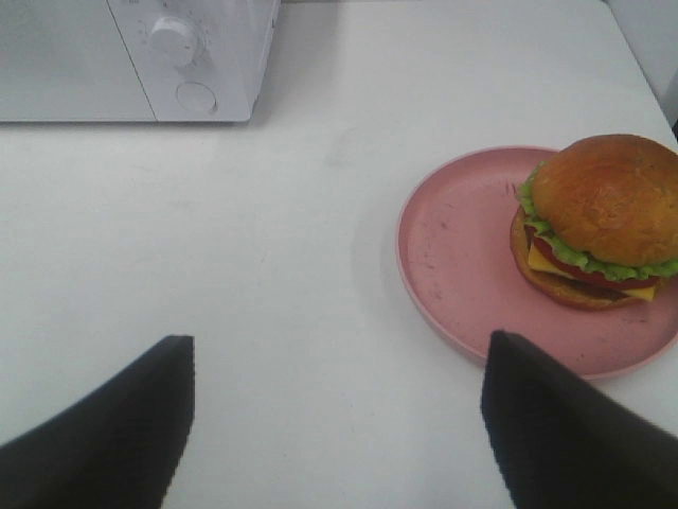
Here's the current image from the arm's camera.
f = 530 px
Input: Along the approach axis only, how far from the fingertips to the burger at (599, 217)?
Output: around 20.8 centimeters
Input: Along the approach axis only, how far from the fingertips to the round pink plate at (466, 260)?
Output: around 27.5 centimeters
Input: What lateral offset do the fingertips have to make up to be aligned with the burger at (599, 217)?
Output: right: 16.6 centimeters
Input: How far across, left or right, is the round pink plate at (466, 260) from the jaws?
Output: right: 10.5 centimeters
